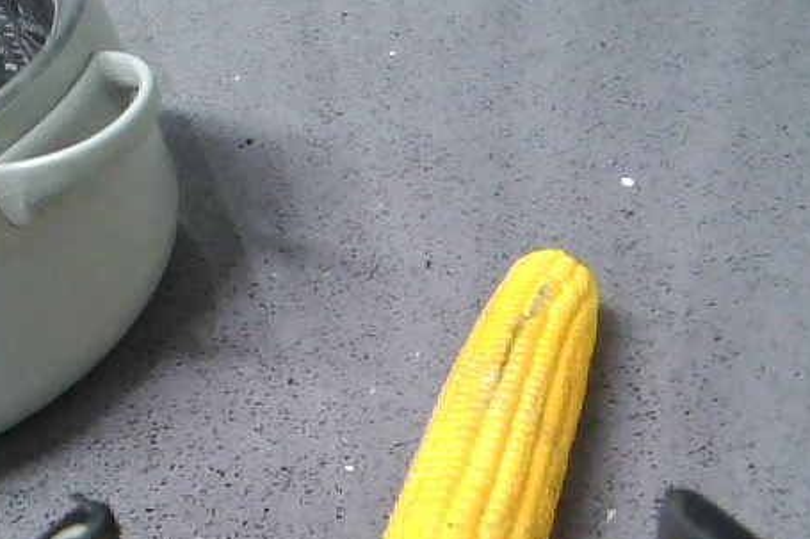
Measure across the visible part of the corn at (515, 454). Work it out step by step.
Physical span: about 4.7 cm
Edge pixels: (429, 424), (565, 472)
Span in pixels = sqrt((565 - 429)^2 + (472 - 424)^2) = 144 px
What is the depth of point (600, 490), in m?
0.31
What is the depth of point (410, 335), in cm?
37.7
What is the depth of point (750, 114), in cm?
44.9
